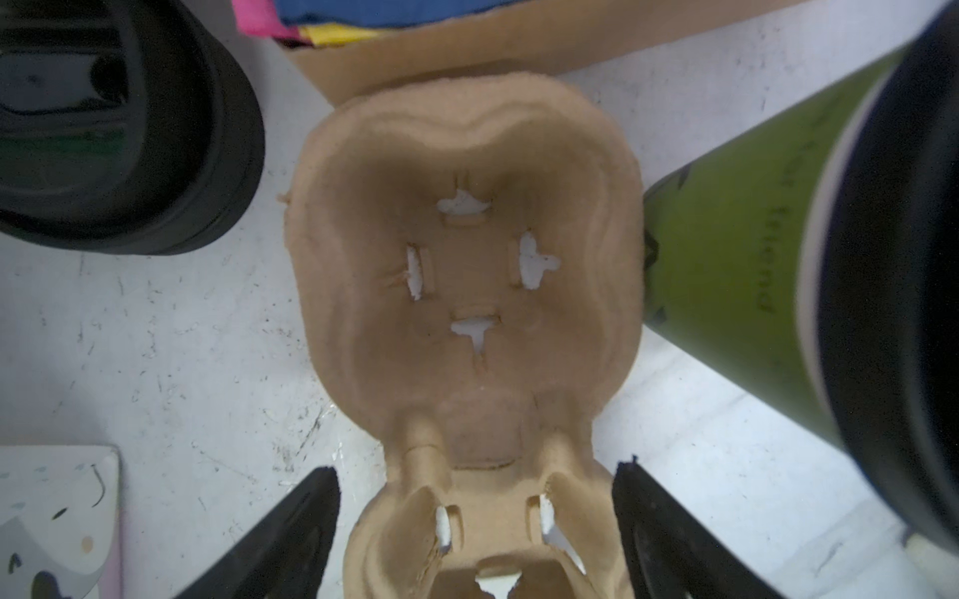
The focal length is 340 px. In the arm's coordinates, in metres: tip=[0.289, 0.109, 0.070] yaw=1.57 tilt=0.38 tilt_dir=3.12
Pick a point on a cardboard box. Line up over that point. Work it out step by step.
Cardboard box: at (541, 36)
Where the gripper would land: (474, 401)
Offset right in the picture ≈ 0.020 m
Offset up in the picture ≈ 0.124 m
Picture right, in the arm's axes = (cos(yaw), sin(yaw)) = (cos(1.57), sin(1.57)) = (0.001, 1.000)
Picture up, in the arm's axes = (-sin(yaw), cos(yaw)) = (-1.000, 0.001)
Move = offset right × picture right + offset up × picture up = 0.020 × (0.001, 1.000) + 0.124 × (-1.000, 0.001) = (-0.124, 0.020) m
New position = tip + move = (0.289, 0.109) + (-0.124, 0.020) = (0.165, 0.129) m
Length of the move = √((-0.124)² + 0.020²) = 0.126 m
Already lined up (within 0.02 m)? 0.126 ≥ 0.02, so no
